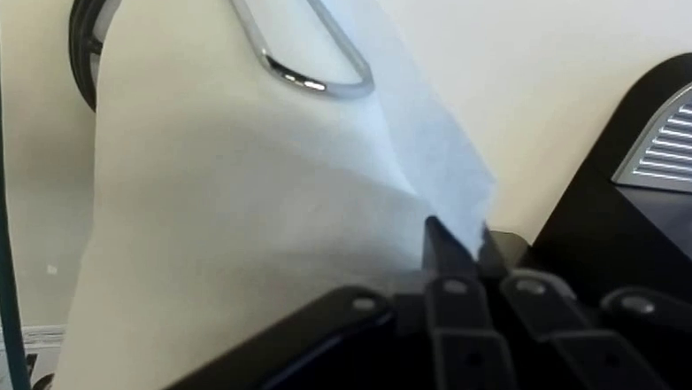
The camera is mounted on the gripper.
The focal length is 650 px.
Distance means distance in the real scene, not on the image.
Q: Distance from pixel (34, 35) to pixel (204, 382)?
A: approx 13.4 inches
Q: Distance from pixel (588, 144) to pixel (596, 340)?
A: approx 20.1 inches
Q: Distance from pixel (545, 118) to pixel (420, 313)?
A: approx 17.9 inches
Q: pixel (34, 35) further from lens than pixel (435, 349)
A: Yep
Q: depth of pixel (204, 382)
A: Somewhere near 3.8 inches.
Q: please estimate depth for pixel (420, 313)
A: Roughly 4.8 inches.
Q: Is the separation between pixel (596, 340) and the camera under 5.6 inches?
A: Yep
